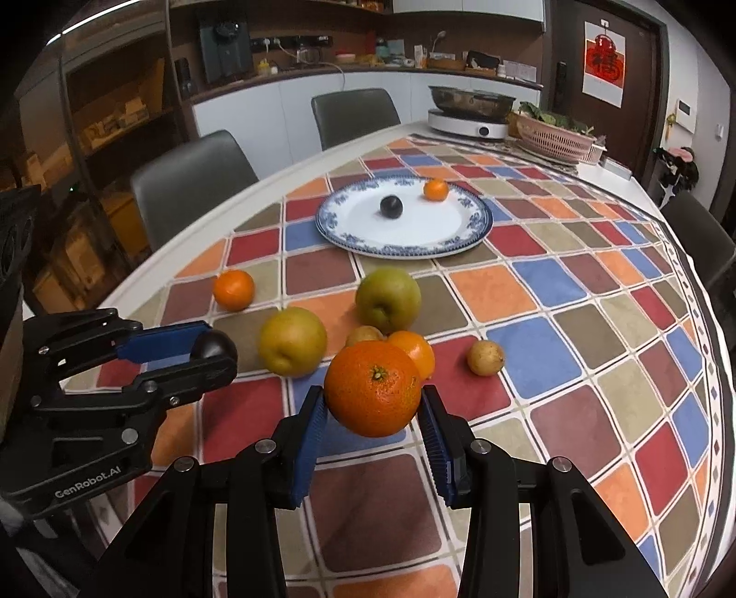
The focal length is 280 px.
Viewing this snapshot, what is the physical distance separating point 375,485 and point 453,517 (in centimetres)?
5.1

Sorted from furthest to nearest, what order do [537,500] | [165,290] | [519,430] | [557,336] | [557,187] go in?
[557,187] > [165,290] > [557,336] > [519,430] > [537,500]

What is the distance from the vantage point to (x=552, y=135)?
18.54 inches

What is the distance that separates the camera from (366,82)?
114.3 centimetres

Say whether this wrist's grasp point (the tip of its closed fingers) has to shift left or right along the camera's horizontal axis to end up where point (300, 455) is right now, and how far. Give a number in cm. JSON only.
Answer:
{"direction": "left", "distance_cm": 2.3}

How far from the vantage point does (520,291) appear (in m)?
0.243

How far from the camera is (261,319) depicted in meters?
0.239

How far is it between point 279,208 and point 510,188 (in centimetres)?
37.7

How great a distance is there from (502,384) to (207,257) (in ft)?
1.158

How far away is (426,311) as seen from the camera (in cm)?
23.3

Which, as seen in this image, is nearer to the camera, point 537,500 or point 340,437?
point 537,500

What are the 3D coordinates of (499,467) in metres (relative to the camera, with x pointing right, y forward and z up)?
(0.036, 0.066, -0.043)

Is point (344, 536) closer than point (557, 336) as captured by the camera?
Yes

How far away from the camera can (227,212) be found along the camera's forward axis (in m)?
0.403

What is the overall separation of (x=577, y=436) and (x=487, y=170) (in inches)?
19.13

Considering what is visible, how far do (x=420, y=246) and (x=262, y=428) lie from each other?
217 millimetres

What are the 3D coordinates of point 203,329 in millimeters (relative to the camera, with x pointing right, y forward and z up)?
(-97, 142, -7)

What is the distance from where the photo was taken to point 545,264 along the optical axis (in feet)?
0.882

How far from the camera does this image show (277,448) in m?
0.076

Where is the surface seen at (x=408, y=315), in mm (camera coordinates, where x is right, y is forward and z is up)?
(25, 196, 1)

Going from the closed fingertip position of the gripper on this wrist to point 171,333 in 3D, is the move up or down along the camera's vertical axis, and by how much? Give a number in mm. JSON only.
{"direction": "up", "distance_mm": 27}

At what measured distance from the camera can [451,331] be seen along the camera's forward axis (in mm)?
218

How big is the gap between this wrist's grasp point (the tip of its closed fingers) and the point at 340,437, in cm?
5.9

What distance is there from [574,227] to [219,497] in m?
0.472

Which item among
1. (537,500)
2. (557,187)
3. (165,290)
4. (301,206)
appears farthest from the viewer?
(557,187)

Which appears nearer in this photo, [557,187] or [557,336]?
[557,336]

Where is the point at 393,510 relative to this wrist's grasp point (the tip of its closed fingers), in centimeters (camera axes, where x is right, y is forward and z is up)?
(1.1, 0.6, -7.4)
